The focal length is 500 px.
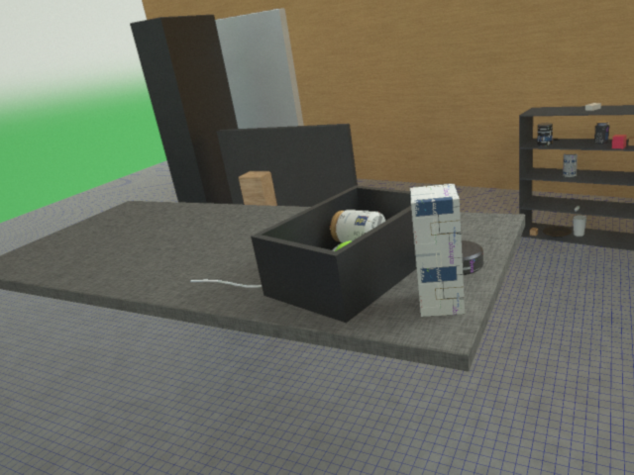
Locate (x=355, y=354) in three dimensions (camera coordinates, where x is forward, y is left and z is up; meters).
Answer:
(2.005, -0.153, -0.469)

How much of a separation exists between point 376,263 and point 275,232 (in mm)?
199

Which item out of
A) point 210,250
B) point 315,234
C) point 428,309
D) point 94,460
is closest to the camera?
point 428,309

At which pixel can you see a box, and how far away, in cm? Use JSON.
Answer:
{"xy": [438, 249], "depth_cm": 73.9}

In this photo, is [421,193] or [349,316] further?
[349,316]

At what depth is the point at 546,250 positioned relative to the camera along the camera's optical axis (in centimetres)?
256.5

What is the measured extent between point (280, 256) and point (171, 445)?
1156mm

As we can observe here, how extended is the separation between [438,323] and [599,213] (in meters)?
2.13

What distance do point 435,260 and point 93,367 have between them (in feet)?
6.39

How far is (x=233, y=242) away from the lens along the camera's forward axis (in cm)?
121.8

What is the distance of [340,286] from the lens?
78.2 centimetres

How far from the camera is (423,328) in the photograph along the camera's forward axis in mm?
758

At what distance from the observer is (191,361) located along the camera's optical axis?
2.15 metres

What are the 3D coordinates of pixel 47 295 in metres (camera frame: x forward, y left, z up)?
(1.157, 0.599, -0.129)

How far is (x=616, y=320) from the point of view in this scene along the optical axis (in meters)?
1.93

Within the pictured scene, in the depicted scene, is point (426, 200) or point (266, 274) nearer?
point (426, 200)

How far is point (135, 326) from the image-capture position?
8.273ft

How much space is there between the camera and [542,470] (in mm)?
1364

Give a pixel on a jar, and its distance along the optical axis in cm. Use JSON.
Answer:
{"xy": [354, 224], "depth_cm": 95.6}
